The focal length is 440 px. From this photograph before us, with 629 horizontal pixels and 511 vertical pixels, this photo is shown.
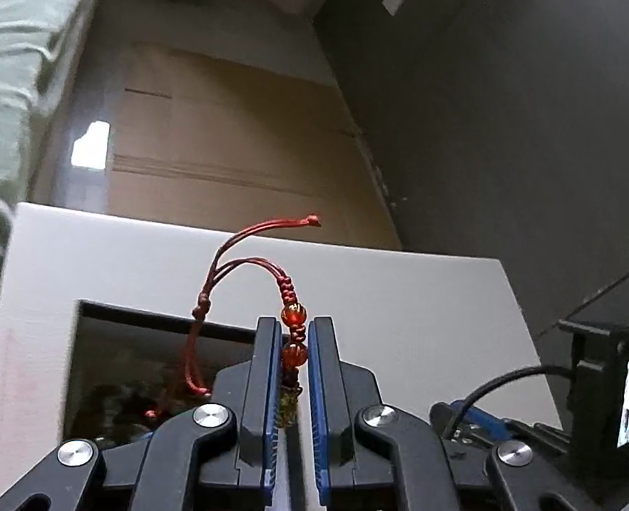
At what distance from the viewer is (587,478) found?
15.6 cm

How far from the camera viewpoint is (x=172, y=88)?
1.02 metres

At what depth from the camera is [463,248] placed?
0.92 metres

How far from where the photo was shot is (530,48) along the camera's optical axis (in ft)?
2.50

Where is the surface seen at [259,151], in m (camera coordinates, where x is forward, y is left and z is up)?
(1.046, 0.134, 0.253)

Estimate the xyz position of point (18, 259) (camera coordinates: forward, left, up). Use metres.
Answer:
(0.215, 0.172, -0.006)

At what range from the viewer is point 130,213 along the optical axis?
78.9cm

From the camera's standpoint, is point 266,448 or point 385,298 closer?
point 266,448

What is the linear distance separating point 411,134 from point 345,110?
0.33m

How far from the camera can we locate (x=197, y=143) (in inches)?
38.05

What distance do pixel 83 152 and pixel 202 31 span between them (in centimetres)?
66.6

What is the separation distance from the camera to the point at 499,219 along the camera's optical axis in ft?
2.75

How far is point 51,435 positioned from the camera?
0.587 ft

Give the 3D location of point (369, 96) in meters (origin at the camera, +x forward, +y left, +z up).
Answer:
(1.244, -0.169, 0.471)

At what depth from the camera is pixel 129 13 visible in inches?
43.78

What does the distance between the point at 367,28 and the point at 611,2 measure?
0.83 meters

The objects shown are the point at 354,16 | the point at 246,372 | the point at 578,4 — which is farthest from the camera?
the point at 354,16

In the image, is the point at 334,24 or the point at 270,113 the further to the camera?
the point at 334,24

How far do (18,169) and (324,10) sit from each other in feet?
5.00

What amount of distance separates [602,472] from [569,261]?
636 millimetres

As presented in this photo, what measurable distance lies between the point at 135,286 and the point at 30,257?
0.07 m

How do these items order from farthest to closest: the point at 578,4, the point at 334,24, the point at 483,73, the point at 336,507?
the point at 334,24
the point at 483,73
the point at 578,4
the point at 336,507

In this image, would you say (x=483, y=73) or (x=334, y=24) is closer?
(x=483, y=73)
